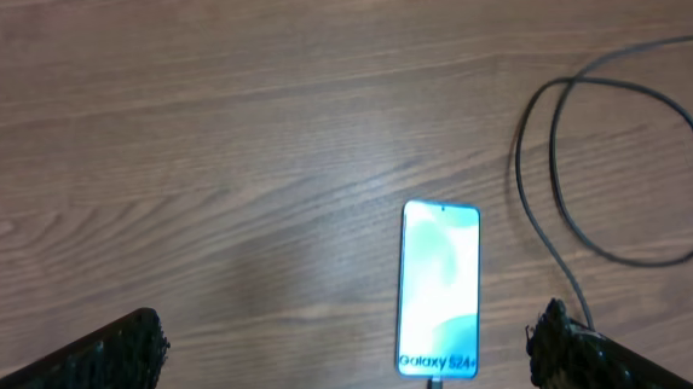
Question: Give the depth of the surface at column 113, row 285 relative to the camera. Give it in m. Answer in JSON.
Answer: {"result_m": 0.347}

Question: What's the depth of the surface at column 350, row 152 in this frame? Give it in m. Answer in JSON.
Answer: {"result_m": 0.386}

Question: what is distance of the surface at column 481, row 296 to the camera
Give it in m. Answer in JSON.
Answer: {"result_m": 0.372}

